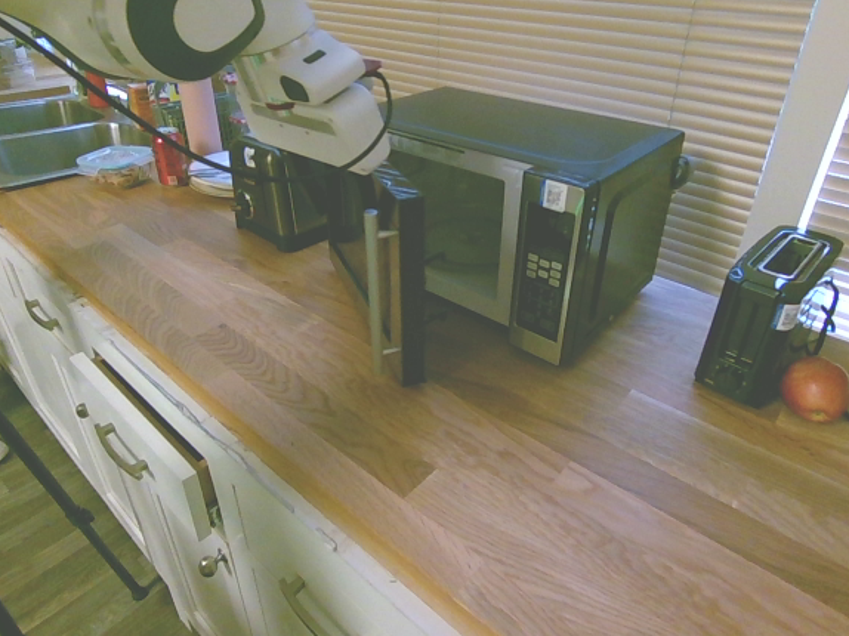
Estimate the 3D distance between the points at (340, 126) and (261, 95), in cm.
8.8
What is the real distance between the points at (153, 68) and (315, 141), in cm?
16.9
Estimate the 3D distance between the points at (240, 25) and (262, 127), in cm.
19.4
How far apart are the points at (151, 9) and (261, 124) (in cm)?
23.0
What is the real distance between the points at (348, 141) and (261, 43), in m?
0.109
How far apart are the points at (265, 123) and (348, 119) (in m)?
0.154
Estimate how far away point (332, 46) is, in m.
0.526
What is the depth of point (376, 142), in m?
0.543
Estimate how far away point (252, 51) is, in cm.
51.6
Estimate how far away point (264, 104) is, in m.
0.608
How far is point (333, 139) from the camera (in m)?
0.554
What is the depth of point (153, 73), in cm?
45.3
